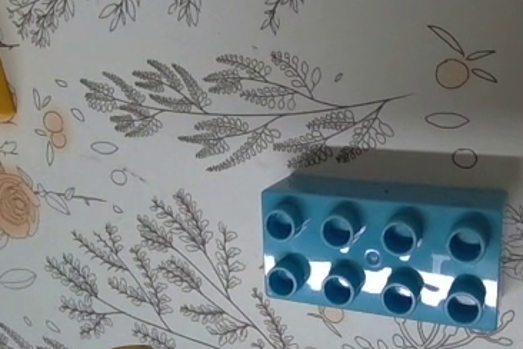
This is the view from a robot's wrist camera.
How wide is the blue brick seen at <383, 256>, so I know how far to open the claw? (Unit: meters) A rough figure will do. Approximately 0.04 meters.
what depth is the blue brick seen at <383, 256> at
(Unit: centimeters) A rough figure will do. Approximately 14 centimeters.
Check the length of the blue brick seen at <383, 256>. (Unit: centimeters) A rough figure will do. Approximately 6 centimeters.
